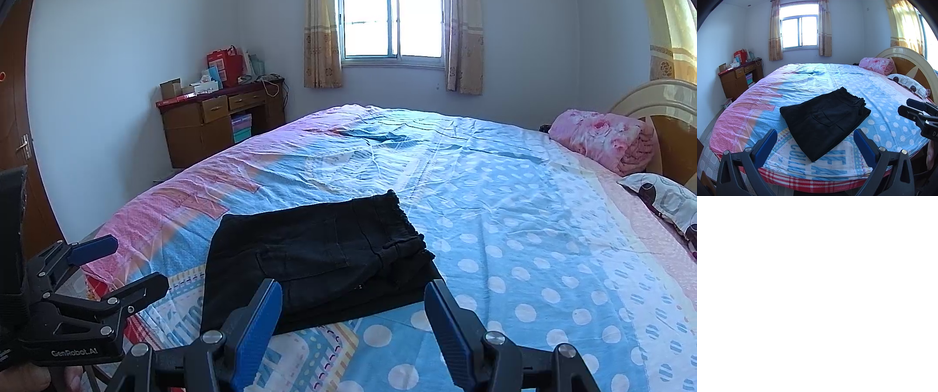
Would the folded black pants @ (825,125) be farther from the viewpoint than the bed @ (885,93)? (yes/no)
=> no
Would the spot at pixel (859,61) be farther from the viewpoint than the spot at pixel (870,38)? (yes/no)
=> yes
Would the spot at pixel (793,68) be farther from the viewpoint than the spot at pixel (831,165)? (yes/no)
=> yes
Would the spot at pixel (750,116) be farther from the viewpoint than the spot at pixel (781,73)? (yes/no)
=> no
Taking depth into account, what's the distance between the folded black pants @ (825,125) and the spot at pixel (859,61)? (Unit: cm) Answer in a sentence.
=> The direct distance between the folded black pants @ (825,125) and the spot at pixel (859,61) works out to 252.3 cm.
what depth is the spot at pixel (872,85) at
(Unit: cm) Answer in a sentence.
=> From the lens, the spot at pixel (872,85) is about 60.8 cm away.
